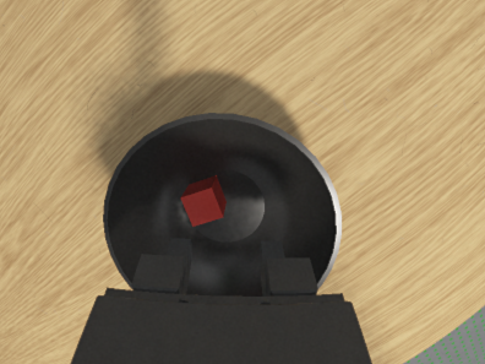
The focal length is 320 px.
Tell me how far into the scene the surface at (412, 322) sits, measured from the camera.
25.9 cm.
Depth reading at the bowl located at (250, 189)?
21.9 cm.
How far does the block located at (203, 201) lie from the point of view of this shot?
19.3 cm.
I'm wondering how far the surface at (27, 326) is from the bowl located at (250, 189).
29.8 cm.
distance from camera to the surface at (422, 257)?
23.8 cm.
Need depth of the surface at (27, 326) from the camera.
27.8 cm.
